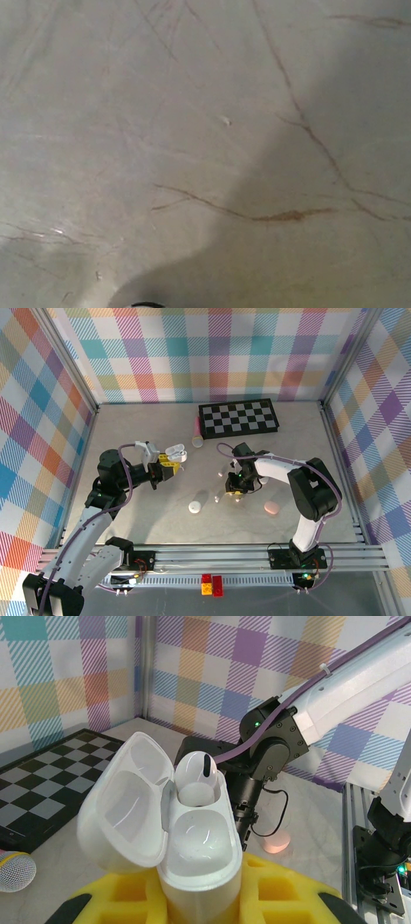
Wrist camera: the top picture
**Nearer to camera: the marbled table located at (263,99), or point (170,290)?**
the marbled table located at (263,99)

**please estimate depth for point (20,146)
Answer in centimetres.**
roughly 8.8 centimetres

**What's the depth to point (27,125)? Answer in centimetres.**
roughly 8.5 centimetres

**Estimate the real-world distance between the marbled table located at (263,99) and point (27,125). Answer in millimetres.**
roughly 45 millimetres

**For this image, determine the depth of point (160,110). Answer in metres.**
roughly 0.074 metres

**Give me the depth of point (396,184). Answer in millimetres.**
roughly 67 millimetres

